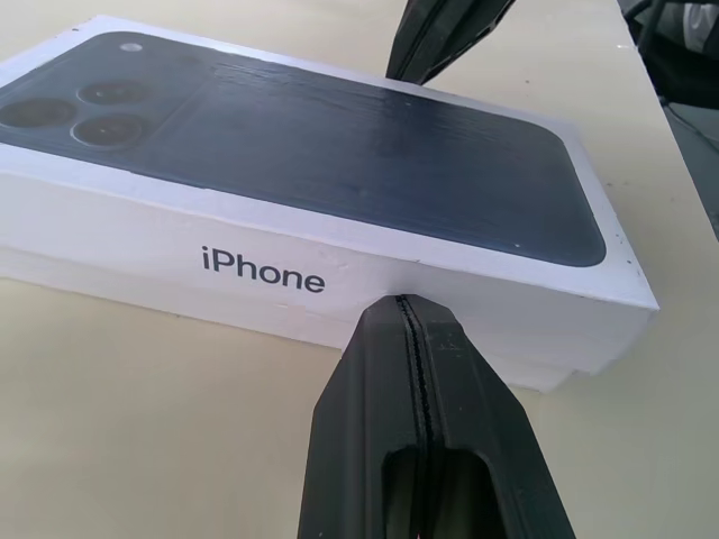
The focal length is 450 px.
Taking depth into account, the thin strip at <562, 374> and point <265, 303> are 7.9 cm apart.
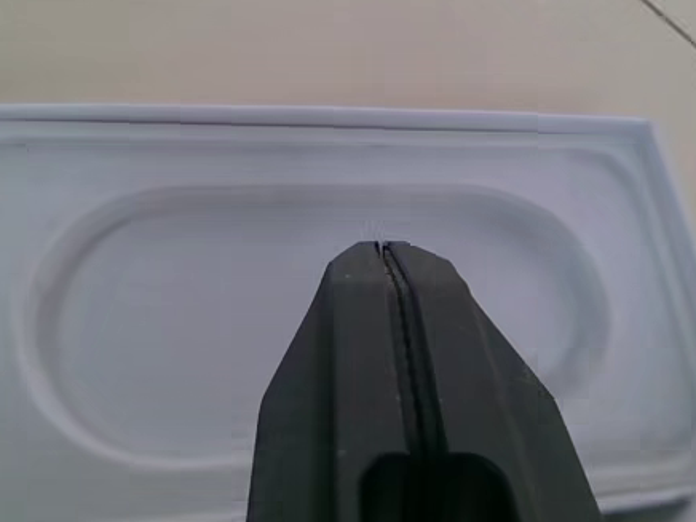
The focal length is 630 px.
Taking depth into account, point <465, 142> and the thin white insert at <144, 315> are 8.3 cm apart.
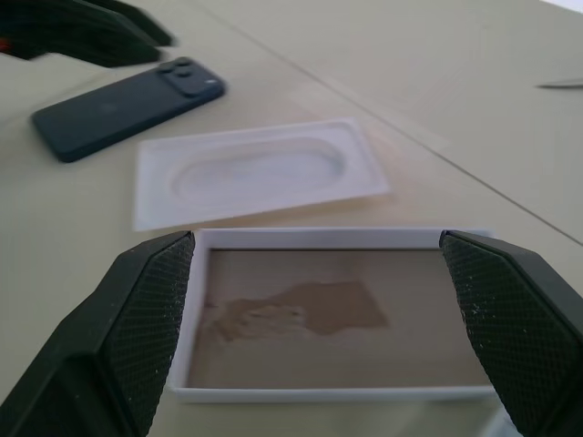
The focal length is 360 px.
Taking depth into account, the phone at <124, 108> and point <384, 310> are 27.3 cm apart.
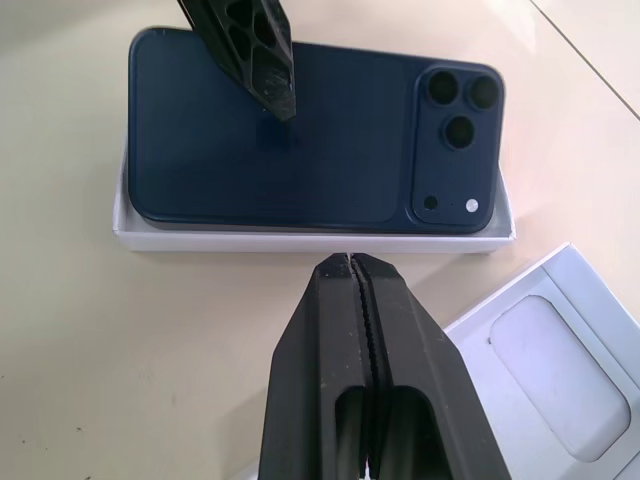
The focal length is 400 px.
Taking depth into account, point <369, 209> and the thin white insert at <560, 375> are 12.0 cm apart.
